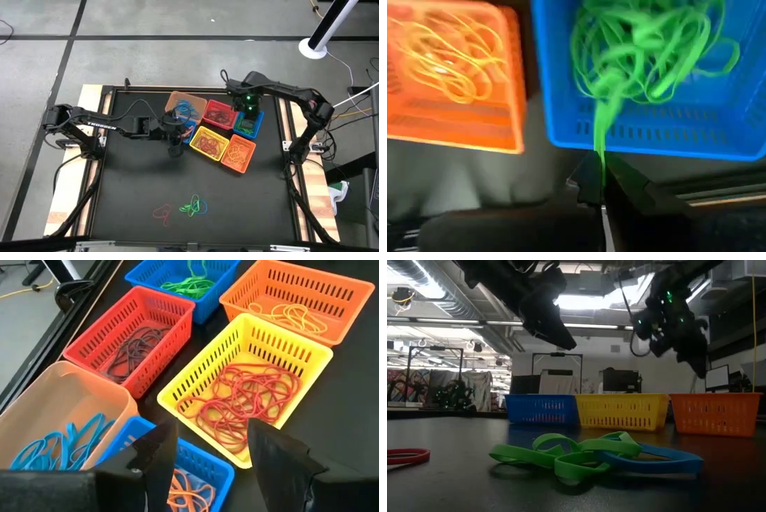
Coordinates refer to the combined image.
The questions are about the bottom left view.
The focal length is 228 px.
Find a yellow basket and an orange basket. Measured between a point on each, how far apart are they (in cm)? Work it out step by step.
Yellow basket: at (248, 393), depth ~ 27.6 cm
Orange basket: at (296, 298), depth ~ 33.5 cm
Difference across the image ~ 16.4 cm
Depth difference = 33.5 - 27.6 = 5.9 cm
Distance = sqrt(difference across the image**2 + depth difference**2) = sqrt(16.4**2 + 5.9**2) = 17.4 cm
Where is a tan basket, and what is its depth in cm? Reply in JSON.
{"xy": [58, 411], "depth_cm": 29.4}
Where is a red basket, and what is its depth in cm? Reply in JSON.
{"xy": [131, 337], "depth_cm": 36.0}
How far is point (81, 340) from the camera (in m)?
0.30
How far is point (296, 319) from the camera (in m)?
0.32
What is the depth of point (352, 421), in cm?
24.3
